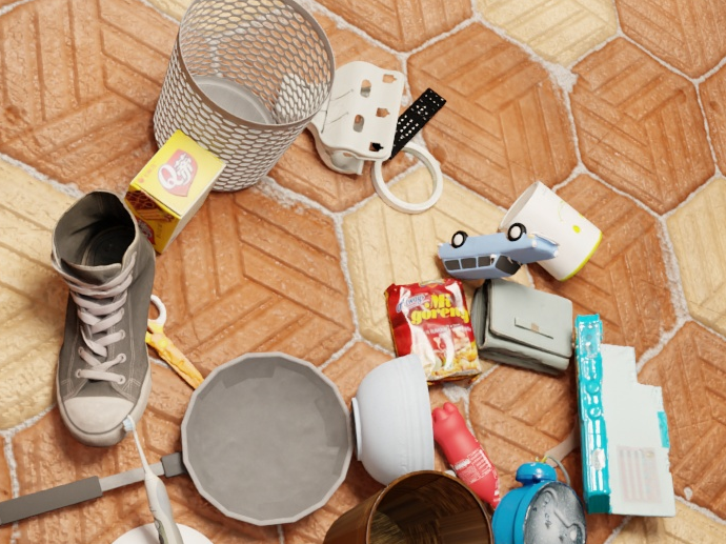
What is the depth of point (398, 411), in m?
0.990
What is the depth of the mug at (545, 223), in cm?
122.6
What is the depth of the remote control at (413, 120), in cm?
121.0
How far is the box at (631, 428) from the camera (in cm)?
117.9
